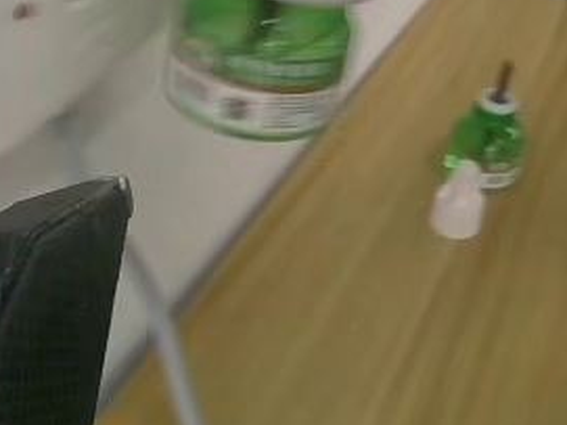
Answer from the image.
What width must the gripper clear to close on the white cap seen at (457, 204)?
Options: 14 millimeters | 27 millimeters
27 millimeters
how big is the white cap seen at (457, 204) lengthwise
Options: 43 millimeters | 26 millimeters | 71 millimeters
43 millimeters
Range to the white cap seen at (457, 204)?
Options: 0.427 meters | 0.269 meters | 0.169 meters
0.427 meters
